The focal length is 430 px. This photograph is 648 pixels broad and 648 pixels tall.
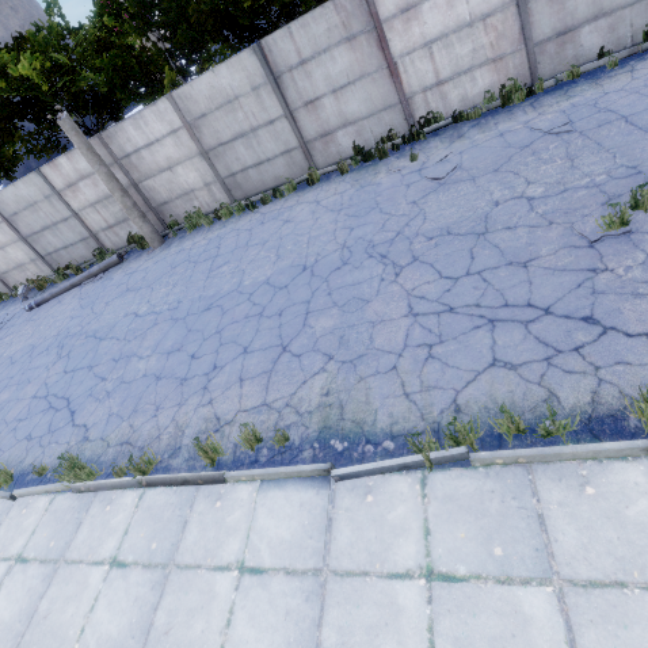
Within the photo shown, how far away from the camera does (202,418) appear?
6.89m

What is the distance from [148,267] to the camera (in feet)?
41.9

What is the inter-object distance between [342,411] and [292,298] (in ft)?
9.82

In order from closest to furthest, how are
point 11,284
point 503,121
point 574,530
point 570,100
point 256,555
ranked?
point 574,530 → point 256,555 → point 570,100 → point 503,121 → point 11,284

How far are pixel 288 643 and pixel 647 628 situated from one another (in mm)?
2803

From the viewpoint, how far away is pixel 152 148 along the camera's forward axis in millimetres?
12431

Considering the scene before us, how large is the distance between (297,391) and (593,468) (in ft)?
11.6

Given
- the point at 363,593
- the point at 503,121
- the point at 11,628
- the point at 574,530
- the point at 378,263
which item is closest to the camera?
the point at 574,530

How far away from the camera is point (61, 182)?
13.6 metres

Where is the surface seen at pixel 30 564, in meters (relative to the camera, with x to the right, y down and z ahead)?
(-4.23, 3.43, 6.19)

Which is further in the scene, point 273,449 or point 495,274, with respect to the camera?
point 495,274

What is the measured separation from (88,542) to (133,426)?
1.91 meters

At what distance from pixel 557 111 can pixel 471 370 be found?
679 cm

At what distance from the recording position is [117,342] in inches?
395

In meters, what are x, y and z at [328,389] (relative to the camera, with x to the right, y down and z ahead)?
(0.03, 0.89, 6.24)

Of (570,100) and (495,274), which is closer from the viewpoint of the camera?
(495,274)

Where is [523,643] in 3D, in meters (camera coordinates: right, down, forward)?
(1.46, 2.35, 3.66)

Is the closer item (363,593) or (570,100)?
(363,593)

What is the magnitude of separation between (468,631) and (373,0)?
11369mm

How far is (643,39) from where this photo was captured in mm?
9558

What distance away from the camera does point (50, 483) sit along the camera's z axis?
730 cm

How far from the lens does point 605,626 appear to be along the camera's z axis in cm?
357

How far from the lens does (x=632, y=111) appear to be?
7.97 meters
